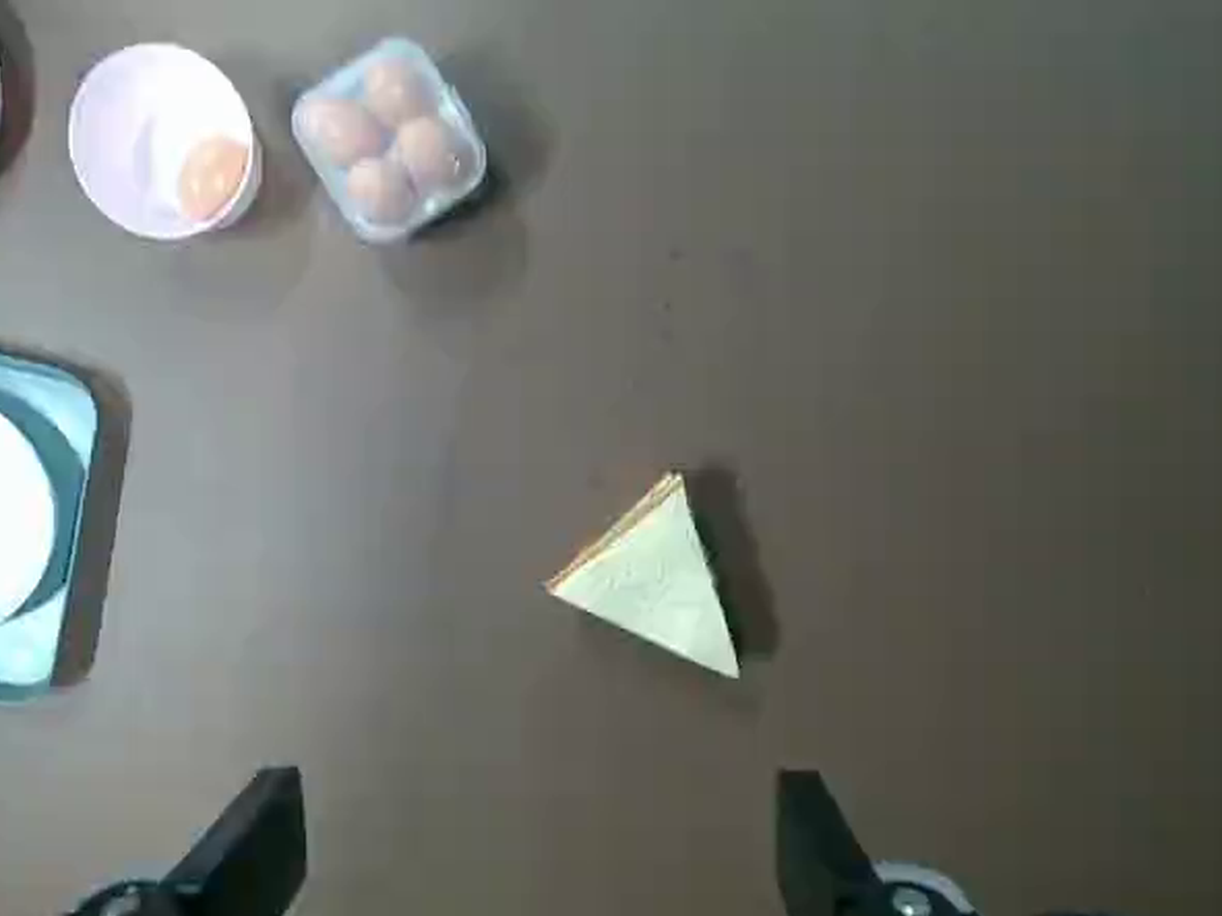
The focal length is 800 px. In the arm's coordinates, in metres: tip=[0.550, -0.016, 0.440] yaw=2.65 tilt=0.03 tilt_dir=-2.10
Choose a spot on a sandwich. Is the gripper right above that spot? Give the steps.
Sandwich: pixel (650, 577)
Going straight down, the gripper lands at: (580, 523)
Error right in the picture ~ 0.048 m
Error up in the picture ~ -0.032 m
Picture right, in the arm's axes = (cos(yaw), sin(yaw)) = (cos(2.65), sin(2.65)) = (-0.882, 0.472)
Picture up, in the arm's axes = (-sin(yaw), cos(yaw)) = (-0.472, -0.882)
Move = error right * picture right + error up * picture up = 0.048 * (-0.882, 0.472) + (-0.032) * (-0.472, -0.882) = (-0.027, 0.051) m
Goal = tip + move = (0.550, -0.016) + (-0.027, 0.051) = (0.523, 0.035) m
Distance to move = sqrt((-0.027)**2 + 0.051**2) = 0.058 m
Lined up (within 0.02 m)? 0.058 >= 0.02, so no
